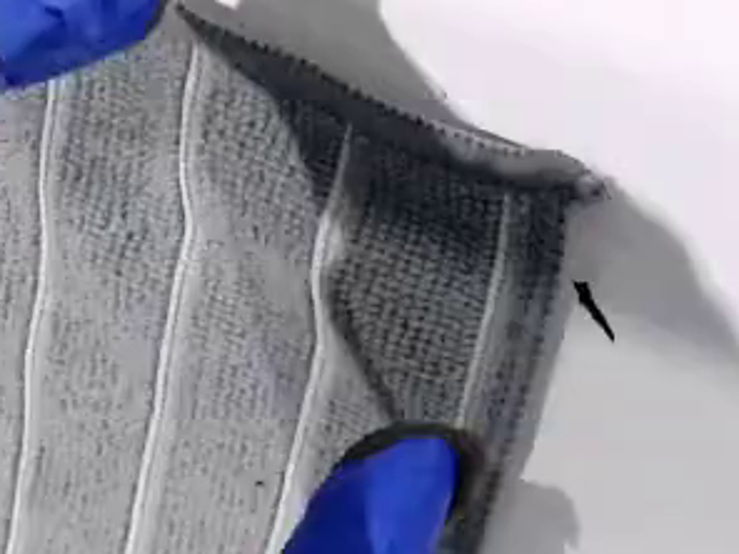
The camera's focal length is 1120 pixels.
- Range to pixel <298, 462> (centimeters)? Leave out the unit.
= 16.9
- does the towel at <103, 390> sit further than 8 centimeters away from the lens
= yes
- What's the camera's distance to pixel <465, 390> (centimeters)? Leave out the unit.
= 15.1
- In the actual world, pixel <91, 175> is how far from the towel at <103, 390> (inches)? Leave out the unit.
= 1.4
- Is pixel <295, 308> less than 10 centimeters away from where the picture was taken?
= no
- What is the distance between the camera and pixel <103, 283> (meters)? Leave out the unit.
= 0.176
